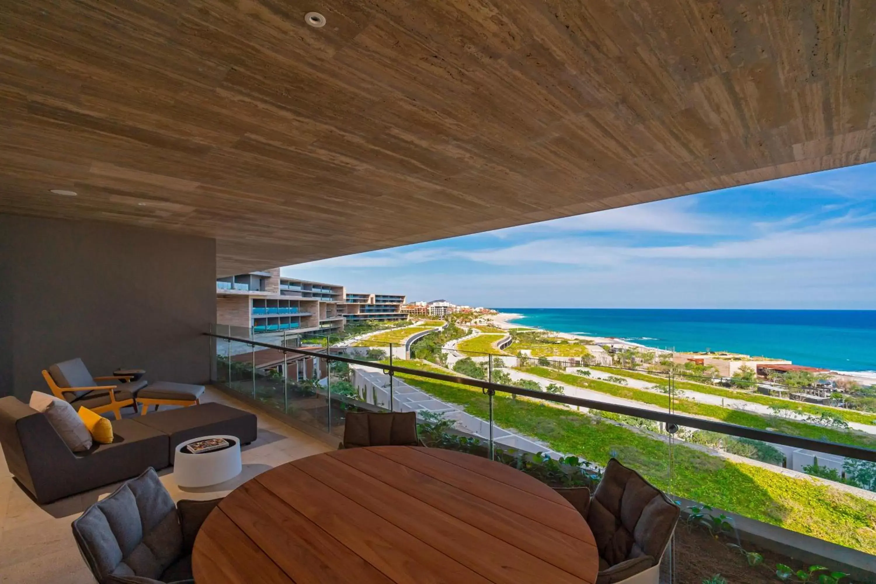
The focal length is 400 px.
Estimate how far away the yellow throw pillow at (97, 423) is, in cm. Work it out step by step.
Edge pixels: (84, 406), (106, 444)
Physical size ≈ 36.5 cm
Size in pixels = √((106 - 84)² + (444 - 406)²) = 44 px
Distance from the camera = focal length · physical size / size in pixels = 400 · 36.5 / 44 = 331.8 cm
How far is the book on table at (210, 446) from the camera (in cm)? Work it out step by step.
Edge pixels: (187, 450), (227, 440)
Physical size ≈ 35.7 cm
Size in pixels = √((227 - 187)² + (450 - 440)²) = 41 px
Distance from the camera = focal length · physical size / size in pixels = 400 · 35.7 / 41 = 348.3 cm
